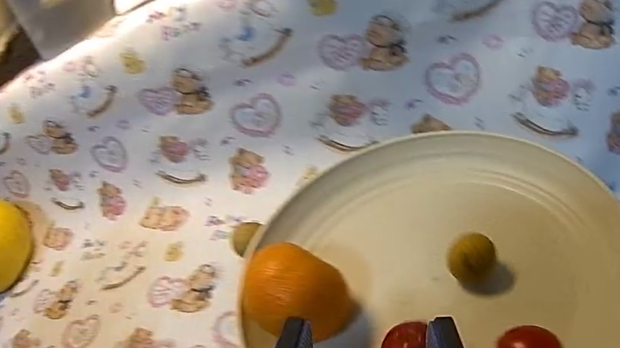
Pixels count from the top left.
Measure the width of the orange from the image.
5.3 cm
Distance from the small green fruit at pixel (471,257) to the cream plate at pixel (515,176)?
6.7 cm
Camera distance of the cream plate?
24.4 cm
